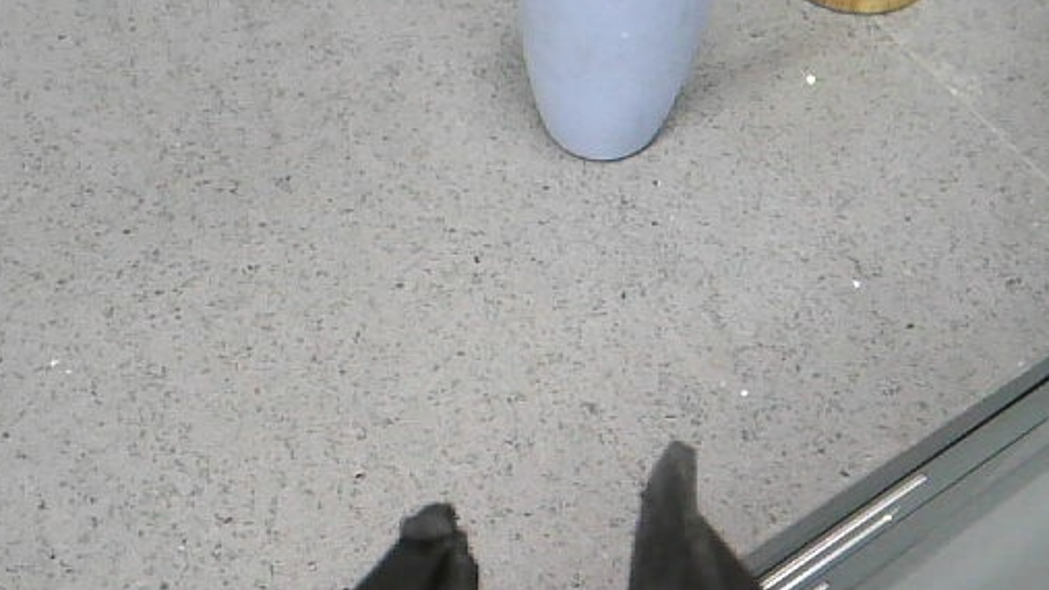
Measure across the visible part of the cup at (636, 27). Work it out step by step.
Physical size ~ 6.8 cm
Endpoints: (522, 27), (702, 27)
Size in pixels = 702 - 522 = 180 px
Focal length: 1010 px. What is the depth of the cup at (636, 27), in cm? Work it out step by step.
Depth = focal length * physical size / size in pixels = 1010 * 6.8 / 180 = 38.2 cm
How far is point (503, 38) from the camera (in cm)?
48.0
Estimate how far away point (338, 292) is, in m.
0.407
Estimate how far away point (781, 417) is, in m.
0.386
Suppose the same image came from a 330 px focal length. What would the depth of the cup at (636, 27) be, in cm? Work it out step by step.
Depth = focal length * physical size / size in pixels = 330 * 6.8 / 180 = 12.5 cm
